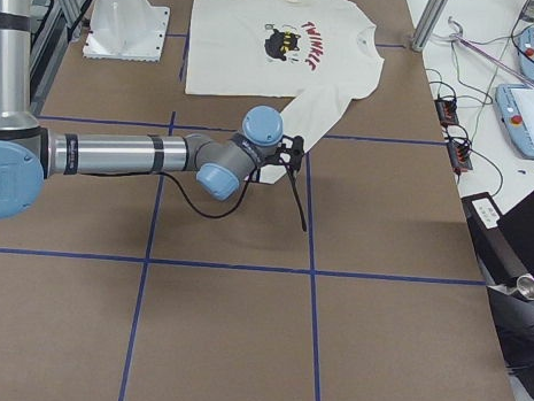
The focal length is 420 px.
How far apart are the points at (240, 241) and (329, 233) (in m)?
0.223
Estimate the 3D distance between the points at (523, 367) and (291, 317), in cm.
54.3
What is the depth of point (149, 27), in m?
1.450
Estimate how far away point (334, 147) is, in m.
1.217
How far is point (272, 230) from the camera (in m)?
1.062
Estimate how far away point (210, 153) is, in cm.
83.0
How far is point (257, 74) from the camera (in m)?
1.377
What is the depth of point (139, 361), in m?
0.900
